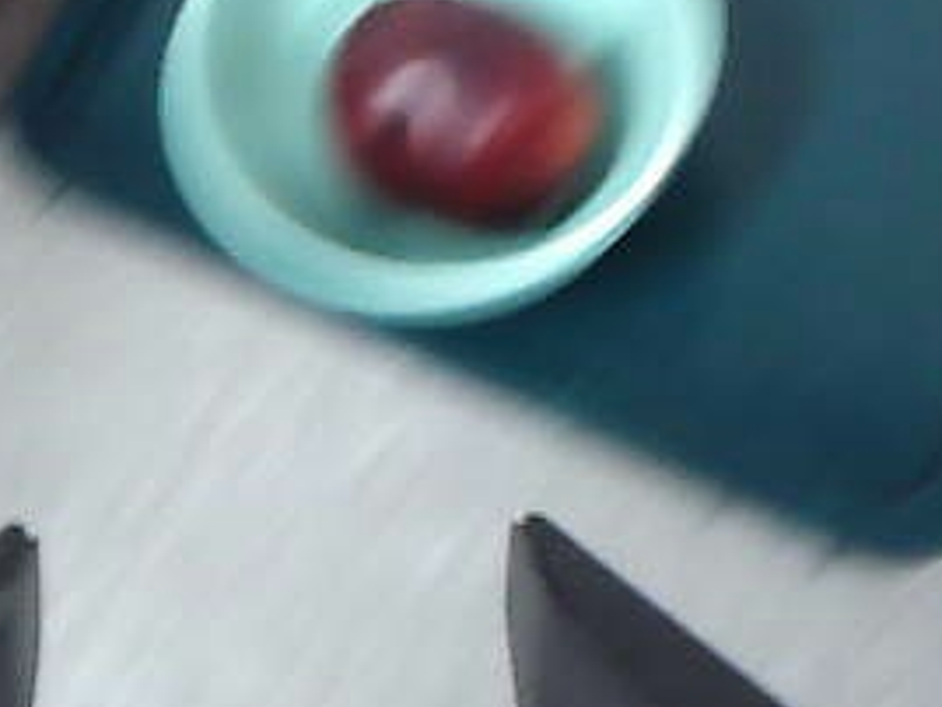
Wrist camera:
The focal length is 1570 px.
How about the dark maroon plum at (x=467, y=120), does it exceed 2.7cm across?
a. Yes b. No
a
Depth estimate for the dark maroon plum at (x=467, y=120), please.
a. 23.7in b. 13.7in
b
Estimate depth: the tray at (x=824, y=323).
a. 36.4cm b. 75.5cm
a
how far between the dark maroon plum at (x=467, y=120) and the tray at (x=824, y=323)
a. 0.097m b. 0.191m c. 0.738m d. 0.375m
a
